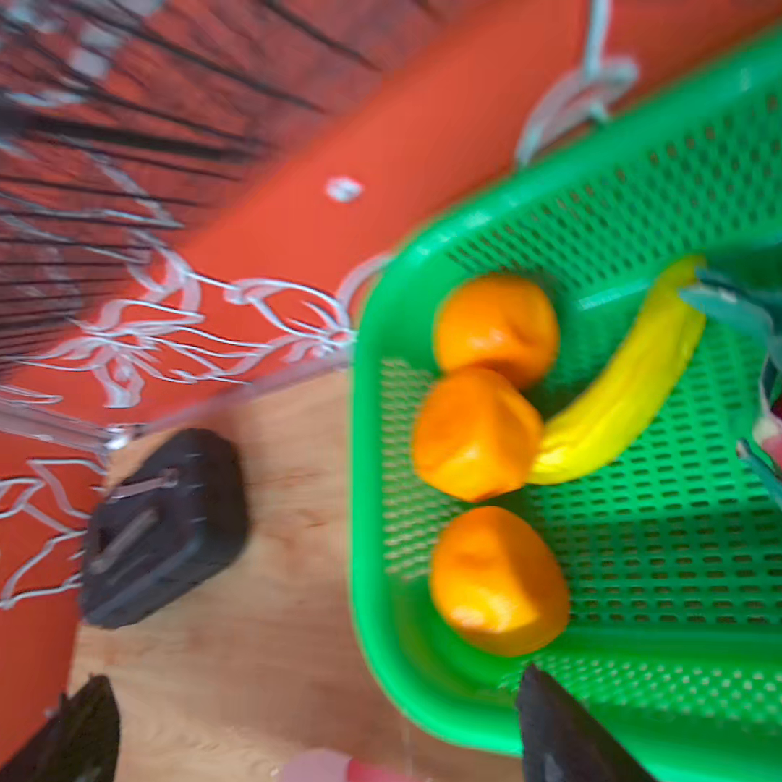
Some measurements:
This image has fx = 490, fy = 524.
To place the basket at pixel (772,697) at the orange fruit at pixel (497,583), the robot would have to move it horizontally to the left in the image.
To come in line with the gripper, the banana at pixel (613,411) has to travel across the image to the left.
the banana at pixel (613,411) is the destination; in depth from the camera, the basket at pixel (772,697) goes farther
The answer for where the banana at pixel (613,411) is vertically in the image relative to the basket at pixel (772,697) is up.
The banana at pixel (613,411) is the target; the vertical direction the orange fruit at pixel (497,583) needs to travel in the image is up.
